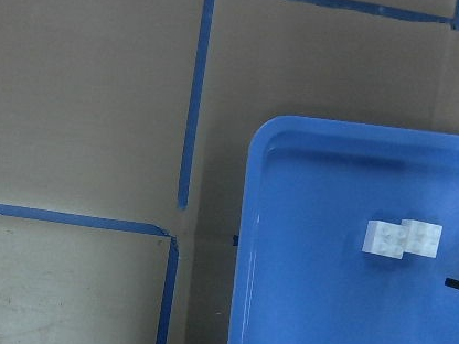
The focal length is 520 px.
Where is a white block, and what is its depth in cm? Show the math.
Position in the image: (385, 238)
Edges: (366, 235), (404, 243)
Span in the image = sqrt((404 - 366)**2 + (243 - 235)**2) = 39 px
Actual span ~ 3.4 cm
Depth = focal length * actual span / span in the image = 520 * 3.4 / 39 = 45.3 cm
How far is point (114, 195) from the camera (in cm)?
47.7
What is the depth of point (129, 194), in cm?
47.8
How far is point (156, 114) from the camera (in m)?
0.47
